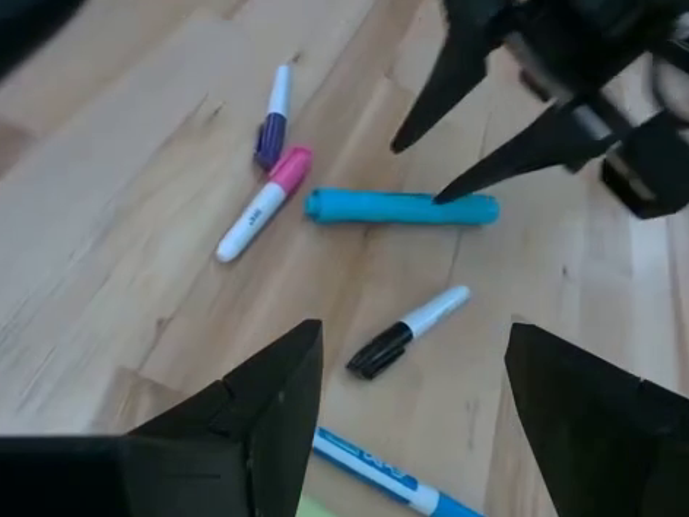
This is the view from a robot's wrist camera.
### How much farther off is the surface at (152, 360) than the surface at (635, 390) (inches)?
Just about 5.3 inches.

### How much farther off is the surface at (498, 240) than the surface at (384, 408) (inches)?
Just about 3.1 inches.

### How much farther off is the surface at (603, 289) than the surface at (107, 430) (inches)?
Just about 4.8 inches.

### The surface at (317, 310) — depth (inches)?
9.4 inches.

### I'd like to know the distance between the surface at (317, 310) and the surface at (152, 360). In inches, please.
About 3.0 inches.

